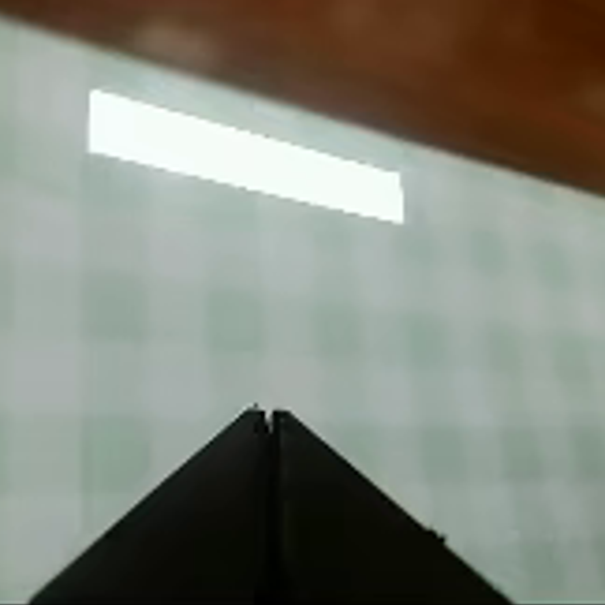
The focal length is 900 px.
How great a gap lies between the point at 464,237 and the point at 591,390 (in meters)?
0.156

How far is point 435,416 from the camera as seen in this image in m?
0.590

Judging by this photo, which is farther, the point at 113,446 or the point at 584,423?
the point at 584,423

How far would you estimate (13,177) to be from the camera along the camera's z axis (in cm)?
47.3

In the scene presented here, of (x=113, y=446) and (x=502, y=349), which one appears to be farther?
(x=502, y=349)

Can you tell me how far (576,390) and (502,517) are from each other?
0.459 ft

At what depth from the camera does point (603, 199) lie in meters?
0.800

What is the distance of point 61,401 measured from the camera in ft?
1.468

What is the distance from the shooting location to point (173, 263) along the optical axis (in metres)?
0.513

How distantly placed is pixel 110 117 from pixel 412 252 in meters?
0.230

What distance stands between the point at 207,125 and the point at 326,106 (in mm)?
107

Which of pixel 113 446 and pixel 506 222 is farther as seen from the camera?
pixel 506 222

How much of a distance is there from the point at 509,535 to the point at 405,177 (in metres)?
0.261

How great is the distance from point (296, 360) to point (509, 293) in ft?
0.700

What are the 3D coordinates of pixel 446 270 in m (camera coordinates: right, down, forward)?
(0.103, -0.023, 0.646)

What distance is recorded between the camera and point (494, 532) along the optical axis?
58.4 centimetres

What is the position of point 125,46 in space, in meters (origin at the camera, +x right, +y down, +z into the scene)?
(-0.108, -0.157, 0.547)

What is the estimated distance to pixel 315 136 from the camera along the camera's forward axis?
0.616 metres

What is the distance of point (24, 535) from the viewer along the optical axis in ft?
1.363

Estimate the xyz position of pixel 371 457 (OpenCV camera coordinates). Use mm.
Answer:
(42, 95, 548)

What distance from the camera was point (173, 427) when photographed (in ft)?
1.570
